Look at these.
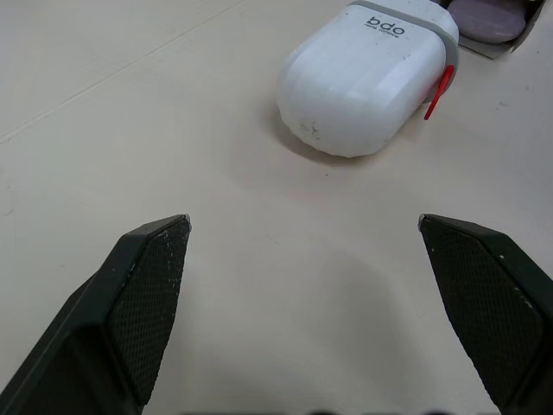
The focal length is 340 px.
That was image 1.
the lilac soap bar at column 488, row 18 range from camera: 21.0 centimeters
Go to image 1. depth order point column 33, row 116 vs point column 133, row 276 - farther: point column 33, row 116
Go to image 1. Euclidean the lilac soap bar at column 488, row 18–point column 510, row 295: 21.9 centimeters
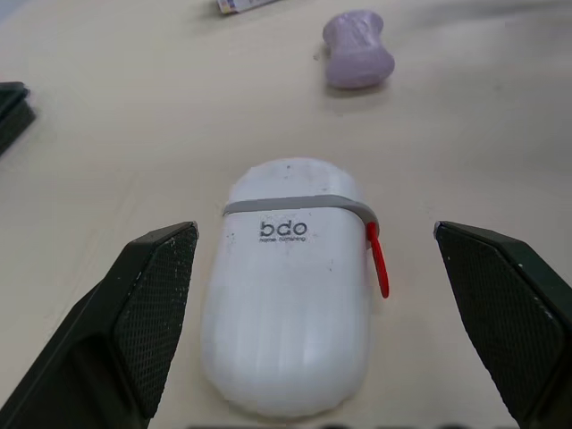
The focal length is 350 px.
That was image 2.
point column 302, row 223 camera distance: 13.8 centimeters
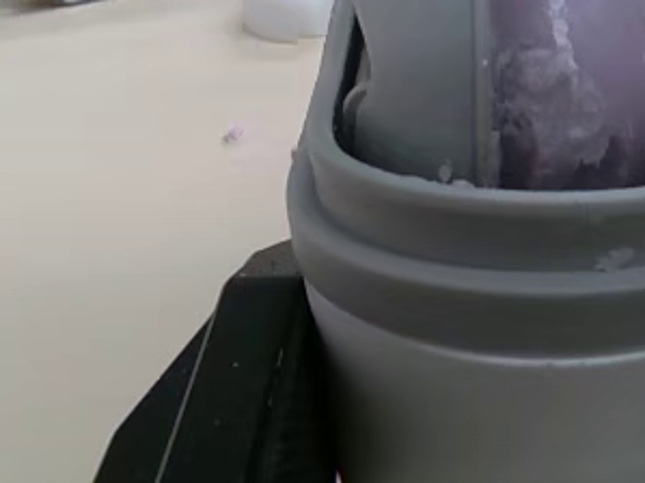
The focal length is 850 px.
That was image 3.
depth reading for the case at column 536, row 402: 6.3 centimeters
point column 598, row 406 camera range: 6.3 centimeters
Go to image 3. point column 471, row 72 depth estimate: 6.4 centimeters
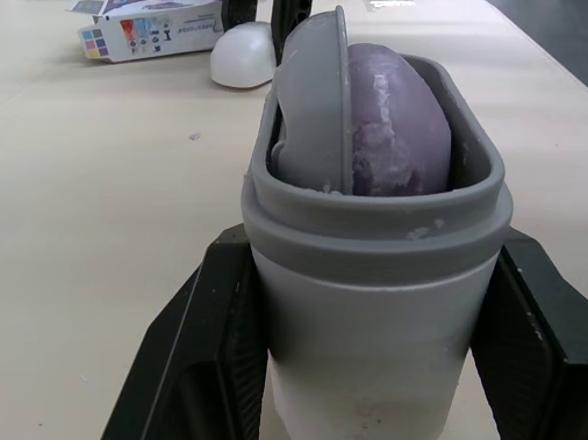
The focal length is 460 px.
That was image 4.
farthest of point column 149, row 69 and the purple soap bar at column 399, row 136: point column 149, row 69
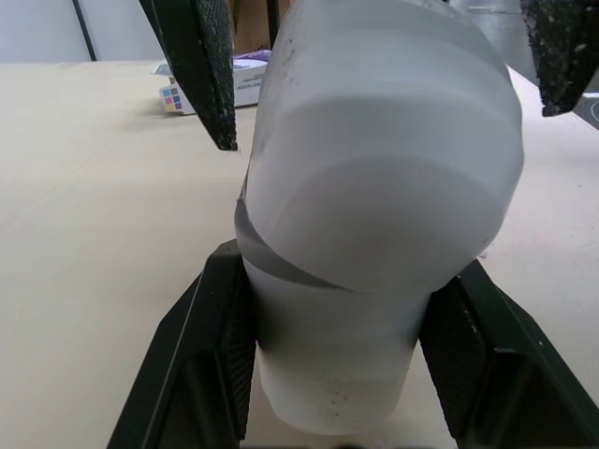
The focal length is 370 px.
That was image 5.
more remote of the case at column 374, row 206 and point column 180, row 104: point column 180, row 104
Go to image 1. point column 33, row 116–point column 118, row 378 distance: 17.6 centimeters
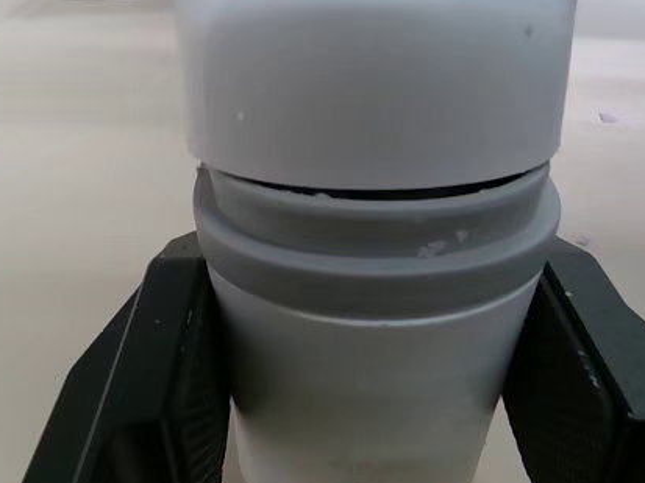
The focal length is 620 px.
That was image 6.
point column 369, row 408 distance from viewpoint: 7.2 centimeters
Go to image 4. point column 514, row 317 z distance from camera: 6.6 centimeters
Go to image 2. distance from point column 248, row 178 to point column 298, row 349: 8.1 centimeters
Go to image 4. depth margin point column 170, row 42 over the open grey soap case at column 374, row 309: 30.4 centimeters
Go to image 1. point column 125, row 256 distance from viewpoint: 6.8 centimeters
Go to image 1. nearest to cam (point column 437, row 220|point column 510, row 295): point column 510, row 295
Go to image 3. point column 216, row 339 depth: 7.3 centimeters
